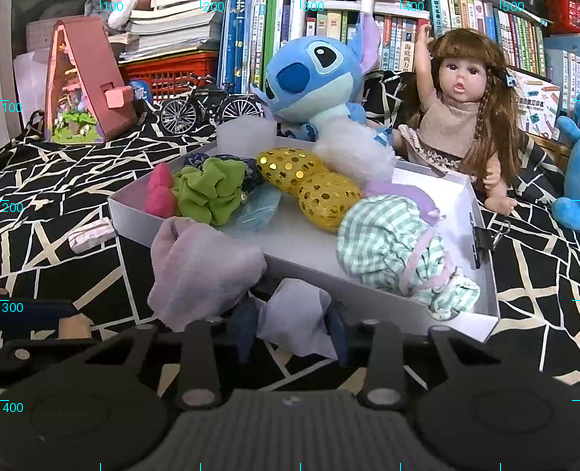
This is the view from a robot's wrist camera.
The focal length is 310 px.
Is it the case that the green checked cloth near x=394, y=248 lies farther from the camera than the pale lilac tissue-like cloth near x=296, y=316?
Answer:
yes
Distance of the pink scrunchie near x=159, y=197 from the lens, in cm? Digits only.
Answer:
22.2
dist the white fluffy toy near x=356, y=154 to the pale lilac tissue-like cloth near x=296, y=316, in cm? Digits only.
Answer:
17.3
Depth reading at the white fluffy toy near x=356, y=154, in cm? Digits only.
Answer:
26.8
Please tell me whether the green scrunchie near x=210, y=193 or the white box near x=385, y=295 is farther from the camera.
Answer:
green scrunchie
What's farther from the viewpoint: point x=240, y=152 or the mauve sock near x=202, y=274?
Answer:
point x=240, y=152
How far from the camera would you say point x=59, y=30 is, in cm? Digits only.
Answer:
35.1
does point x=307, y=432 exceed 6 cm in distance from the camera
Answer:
no
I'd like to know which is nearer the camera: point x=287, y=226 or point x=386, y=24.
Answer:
point x=287, y=226
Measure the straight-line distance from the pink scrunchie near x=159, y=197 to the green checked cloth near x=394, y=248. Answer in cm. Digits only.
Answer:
16.8
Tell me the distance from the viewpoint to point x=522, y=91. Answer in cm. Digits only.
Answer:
36.6
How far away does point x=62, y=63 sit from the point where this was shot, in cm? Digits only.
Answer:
40.1
